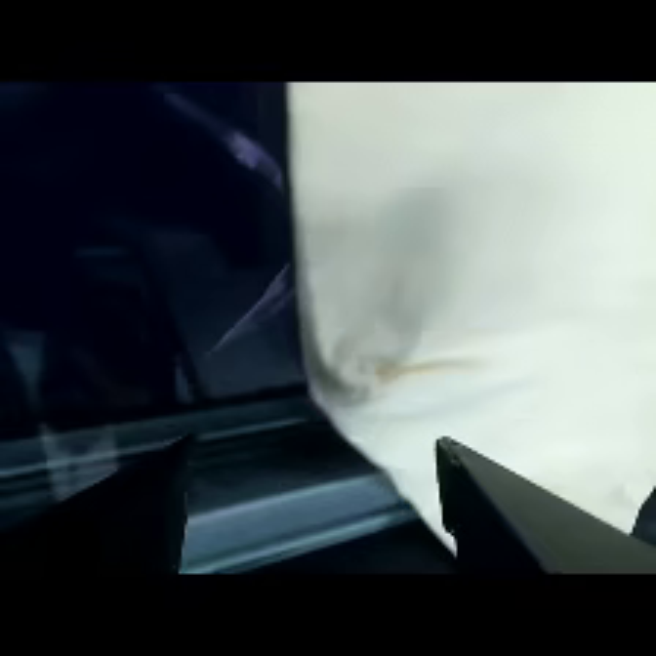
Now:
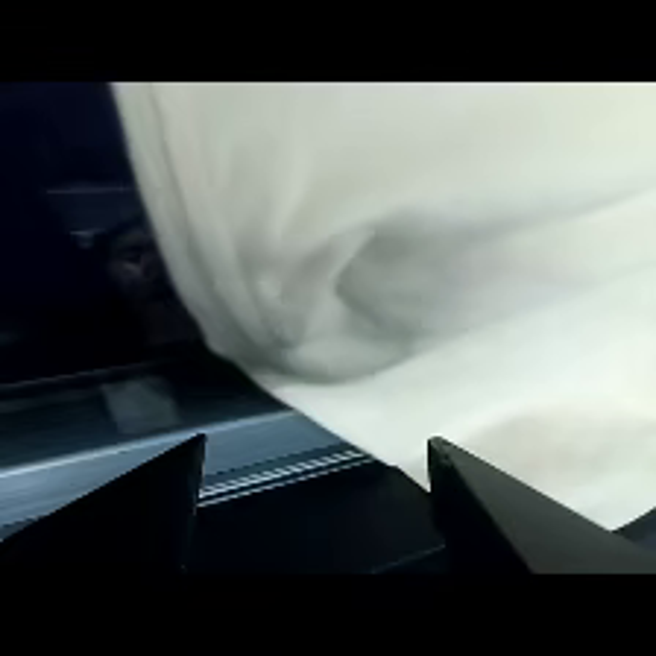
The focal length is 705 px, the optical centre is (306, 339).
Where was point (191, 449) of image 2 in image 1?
on the gripper
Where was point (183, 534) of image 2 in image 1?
on the gripper
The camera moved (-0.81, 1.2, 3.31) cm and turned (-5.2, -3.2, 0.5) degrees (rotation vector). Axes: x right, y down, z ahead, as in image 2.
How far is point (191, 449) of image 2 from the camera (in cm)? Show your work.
Match in image 1: it moves with the camera, so can't triangulate
Depth ≈ 14.5 cm
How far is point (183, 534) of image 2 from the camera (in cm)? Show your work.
Match in image 1: it moves with the camera, so can't triangulate
Depth ≈ 13.7 cm
